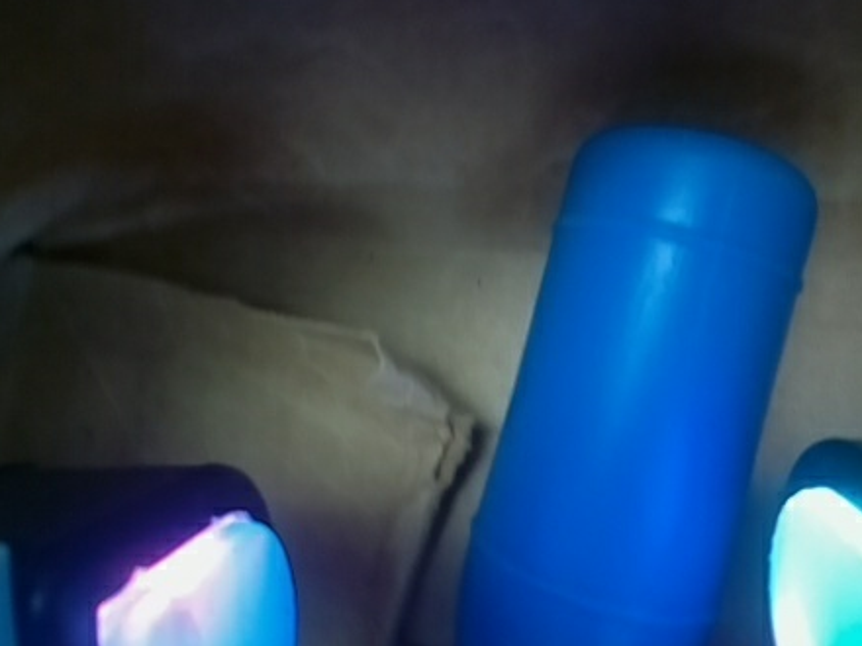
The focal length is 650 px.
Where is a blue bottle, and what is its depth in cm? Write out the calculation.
Pixel: (686, 228)
Edges: (509, 415), (748, 475)
Span in the image = √((748 - 509)² + (475 - 415)²) = 246 px
Physical span ≈ 3.0 cm
Distance from the camera = focal length × physical span / span in the image = 650 × 3.0 / 246 = 7.9 cm
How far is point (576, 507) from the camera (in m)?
0.07
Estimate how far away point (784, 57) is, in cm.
8.6
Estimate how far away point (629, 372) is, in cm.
7.6
